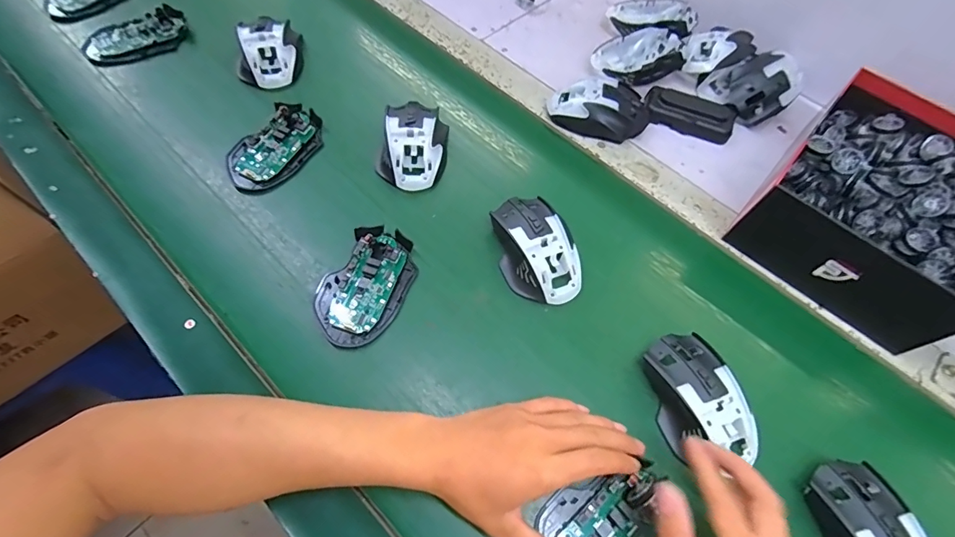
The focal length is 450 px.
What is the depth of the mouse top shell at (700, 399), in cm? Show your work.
Opposite edges: (694, 333), (751, 464)
Real span ≈ 11.8 cm
Span in pixels = √((751 - 694)² + (464 - 333)²) = 143 px
Depth = focal length · real span / span in pixels = 450 · 11.8 / 143 = 37.1 cm
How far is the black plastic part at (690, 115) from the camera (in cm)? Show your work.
Opposite edges: (644, 100), (733, 126)
Real span ≈ 11.4 cm
Span in pixels = √((733 - 644)² + (126 - 100)²) = 93 px
Depth = focal length · real span / span in pixels = 450 · 11.4 / 93 = 55.2 cm
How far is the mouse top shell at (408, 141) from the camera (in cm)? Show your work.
Opposite edges: (412, 101), (412, 192)
Real span ≈ 9.9 cm
Span in pixels = 192 - 101 = 91 px
Depth = focal length · real span / span in pixels = 450 · 9.9 / 91 = 49.0 cm
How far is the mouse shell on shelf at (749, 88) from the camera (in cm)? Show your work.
Opposite edges: (698, 96), (794, 58)
Real span ≈ 12.7 cm
Span in pixels = √((794 - 698)² + (96 - 58)²) = 103 px
Depth = focal length · real span / span in pixels = 450 · 12.7 / 103 = 55.5 cm
